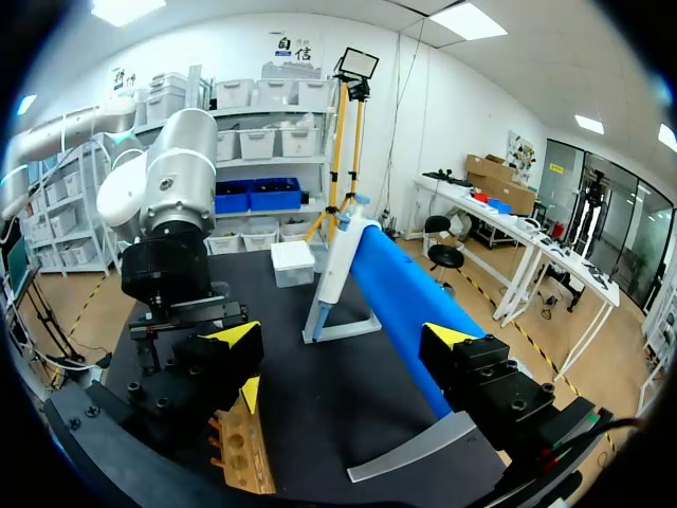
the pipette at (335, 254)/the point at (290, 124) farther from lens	the point at (290, 124)
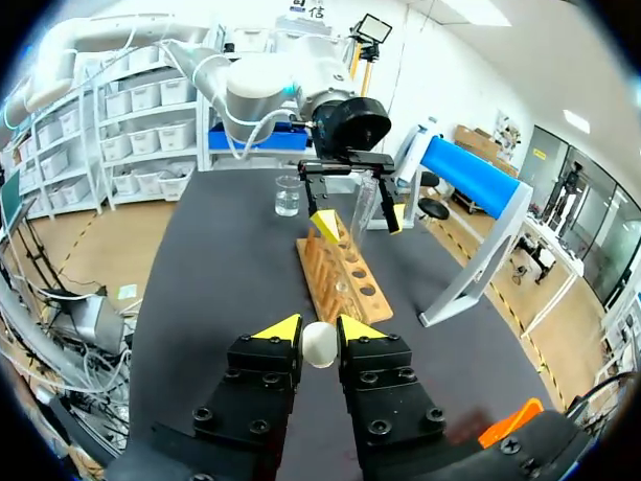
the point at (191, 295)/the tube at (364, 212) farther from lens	the point at (191, 295)
